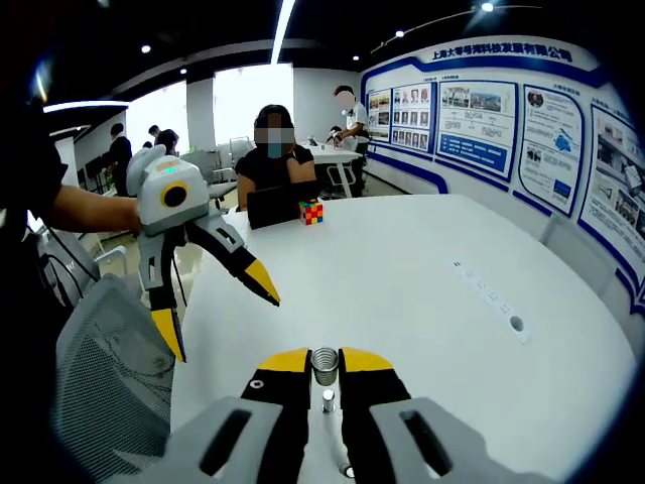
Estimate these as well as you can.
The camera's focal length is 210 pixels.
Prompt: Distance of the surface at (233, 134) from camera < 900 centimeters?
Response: yes

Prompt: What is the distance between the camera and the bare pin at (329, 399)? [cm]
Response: 16.7 centimeters

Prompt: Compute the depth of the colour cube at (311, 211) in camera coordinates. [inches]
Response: 23.6 inches

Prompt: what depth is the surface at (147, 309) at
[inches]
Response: 9.6 inches

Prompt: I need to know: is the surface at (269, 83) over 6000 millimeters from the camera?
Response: no

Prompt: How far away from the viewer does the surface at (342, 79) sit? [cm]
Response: 362.3 centimeters

